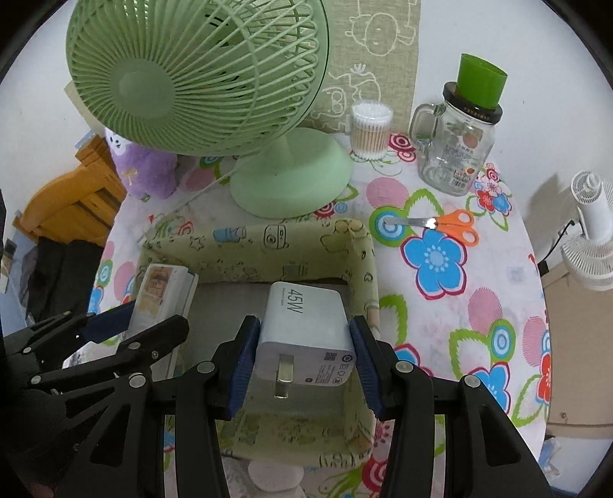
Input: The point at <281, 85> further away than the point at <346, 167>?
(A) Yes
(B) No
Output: B
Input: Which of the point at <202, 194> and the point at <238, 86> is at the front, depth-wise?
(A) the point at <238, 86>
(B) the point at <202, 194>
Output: A
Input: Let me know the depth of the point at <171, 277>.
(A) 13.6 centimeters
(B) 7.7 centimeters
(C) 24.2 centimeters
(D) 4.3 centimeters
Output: A
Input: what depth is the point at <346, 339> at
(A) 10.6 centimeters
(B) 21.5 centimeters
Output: A
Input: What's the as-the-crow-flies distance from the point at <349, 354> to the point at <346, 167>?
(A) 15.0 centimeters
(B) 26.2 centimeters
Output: B
